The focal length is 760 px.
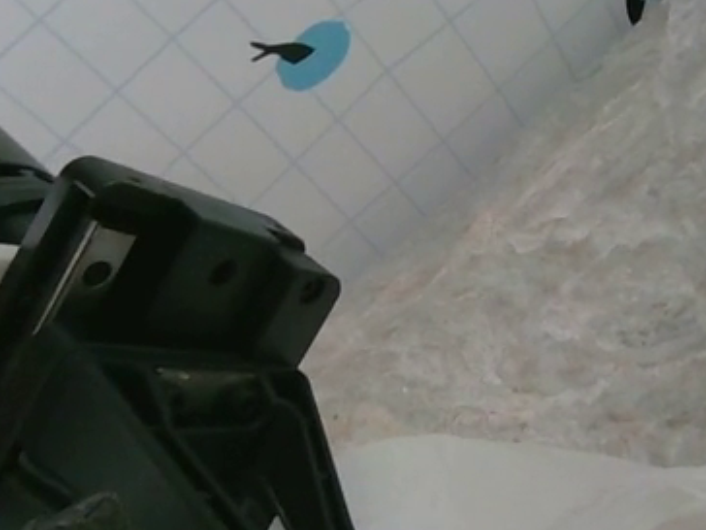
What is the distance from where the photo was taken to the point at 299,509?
0.552 feet

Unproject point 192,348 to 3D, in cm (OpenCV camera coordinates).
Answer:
(-3.6, 1.9, 17.9)

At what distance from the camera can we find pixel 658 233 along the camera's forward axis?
58.5 cm

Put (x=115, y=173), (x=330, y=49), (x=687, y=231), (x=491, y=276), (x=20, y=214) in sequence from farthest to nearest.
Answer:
(x=330, y=49)
(x=491, y=276)
(x=687, y=231)
(x=20, y=214)
(x=115, y=173)

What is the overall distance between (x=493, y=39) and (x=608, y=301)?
364 millimetres

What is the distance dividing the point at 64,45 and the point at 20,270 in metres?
0.588

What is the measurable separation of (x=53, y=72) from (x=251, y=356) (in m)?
0.584

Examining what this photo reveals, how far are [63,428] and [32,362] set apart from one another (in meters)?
0.015

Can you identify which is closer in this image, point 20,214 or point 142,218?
point 142,218

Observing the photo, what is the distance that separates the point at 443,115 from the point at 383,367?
11.76 inches

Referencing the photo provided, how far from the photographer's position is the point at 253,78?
74.6 cm

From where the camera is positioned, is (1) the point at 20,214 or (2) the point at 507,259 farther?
(2) the point at 507,259

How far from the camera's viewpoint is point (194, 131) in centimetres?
74.9

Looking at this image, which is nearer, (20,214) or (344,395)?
(20,214)

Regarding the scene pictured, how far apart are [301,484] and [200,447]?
0.024 meters

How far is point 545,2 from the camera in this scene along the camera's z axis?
31.99 inches

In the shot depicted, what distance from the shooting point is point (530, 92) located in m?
0.852

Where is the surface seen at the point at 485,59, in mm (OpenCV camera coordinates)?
(146, -225, 818)

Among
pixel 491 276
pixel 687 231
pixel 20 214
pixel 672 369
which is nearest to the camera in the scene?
pixel 20 214

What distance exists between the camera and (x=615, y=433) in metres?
0.500

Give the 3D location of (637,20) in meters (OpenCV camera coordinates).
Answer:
(0.335, -0.289, 0.857)

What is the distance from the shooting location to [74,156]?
0.724m

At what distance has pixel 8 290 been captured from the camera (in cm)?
15.8
